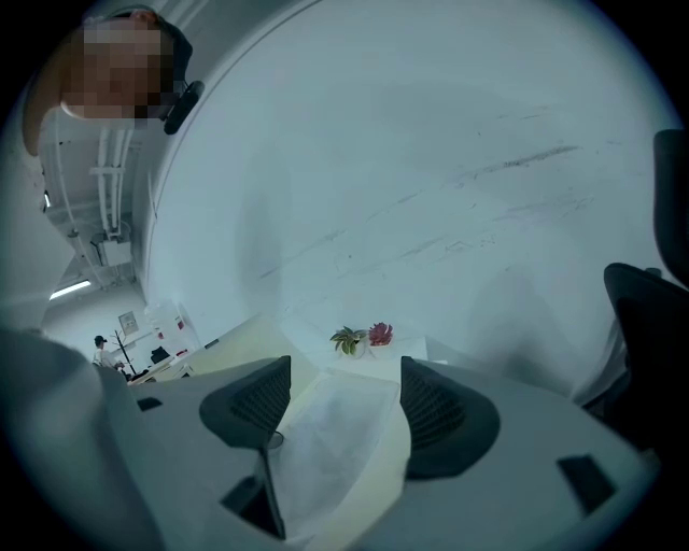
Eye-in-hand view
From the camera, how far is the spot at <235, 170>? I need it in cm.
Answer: 45.2 cm.
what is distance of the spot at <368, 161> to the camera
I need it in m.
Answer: 0.316 m.
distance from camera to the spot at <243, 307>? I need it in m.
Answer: 0.599 m.
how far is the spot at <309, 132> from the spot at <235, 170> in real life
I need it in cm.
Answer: 31.7 cm.
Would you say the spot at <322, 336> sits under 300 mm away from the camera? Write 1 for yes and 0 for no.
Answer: 0
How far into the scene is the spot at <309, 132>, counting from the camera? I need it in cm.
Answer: 33.9 cm.
